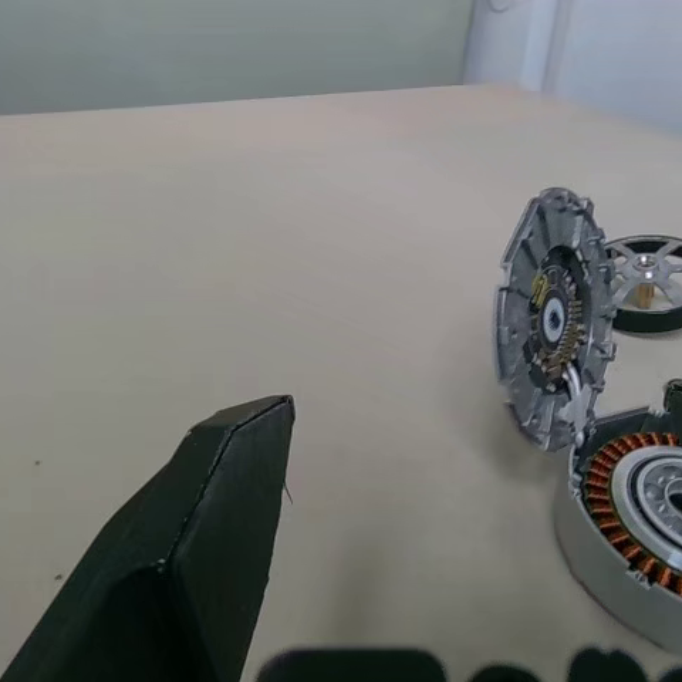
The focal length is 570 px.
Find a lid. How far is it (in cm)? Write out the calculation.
Position in the image: (554, 311)
Endpoints: (554, 188), (554, 451)
Apparent size = 451 − 188 = 263 px
Real size ≈ 7.9 cm
Distance = focal length × real size ÷ apparent size = 570 × 7.9 ÷ 263 = 17.1 cm
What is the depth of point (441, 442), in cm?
22.4
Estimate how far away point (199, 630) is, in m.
0.062
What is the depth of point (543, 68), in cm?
92.6
